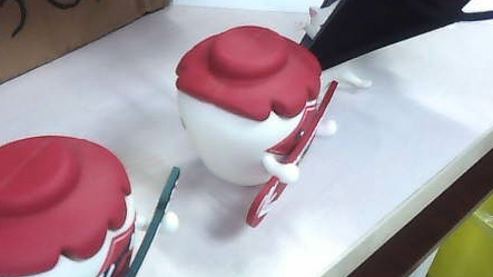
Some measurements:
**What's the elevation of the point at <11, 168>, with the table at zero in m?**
Approx. 0.07 metres.

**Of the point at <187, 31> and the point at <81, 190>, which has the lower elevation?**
The point at <187, 31>.

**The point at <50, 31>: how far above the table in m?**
Approx. 0.02 metres.

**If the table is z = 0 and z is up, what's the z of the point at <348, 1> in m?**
Approx. 0.07 metres.

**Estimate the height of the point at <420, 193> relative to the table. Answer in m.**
Approx. 0.00 metres.

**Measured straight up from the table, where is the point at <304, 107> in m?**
Approx. 0.05 metres.

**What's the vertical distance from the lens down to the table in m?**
Approx. 0.19 metres.

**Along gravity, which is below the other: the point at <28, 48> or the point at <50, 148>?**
The point at <28, 48>.

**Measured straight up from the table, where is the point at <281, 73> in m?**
Approx. 0.07 metres.

